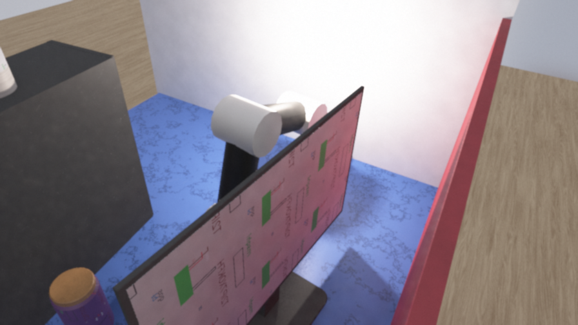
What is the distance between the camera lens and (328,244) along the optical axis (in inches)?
40.49

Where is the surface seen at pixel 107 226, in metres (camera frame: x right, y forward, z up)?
(-0.431, 0.918, -0.152)

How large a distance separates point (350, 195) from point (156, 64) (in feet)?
3.097

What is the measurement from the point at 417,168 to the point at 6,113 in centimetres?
105.7

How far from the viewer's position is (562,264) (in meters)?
2.144

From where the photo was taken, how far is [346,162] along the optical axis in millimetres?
876

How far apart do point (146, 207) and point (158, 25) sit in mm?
743

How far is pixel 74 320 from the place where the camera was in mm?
733

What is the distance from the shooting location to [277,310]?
2.826 ft

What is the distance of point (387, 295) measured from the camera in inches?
36.03

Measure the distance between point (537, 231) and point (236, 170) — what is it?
7.402 feet

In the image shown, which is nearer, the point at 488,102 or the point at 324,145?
the point at 488,102

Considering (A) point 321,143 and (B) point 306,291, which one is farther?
(B) point 306,291

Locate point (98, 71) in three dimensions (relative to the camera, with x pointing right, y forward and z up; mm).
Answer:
(-378, 767, 180)

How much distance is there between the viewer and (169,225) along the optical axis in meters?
1.057

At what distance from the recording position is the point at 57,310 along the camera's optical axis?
71.6 cm

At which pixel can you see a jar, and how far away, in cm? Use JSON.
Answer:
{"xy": [80, 298], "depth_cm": 71.2}
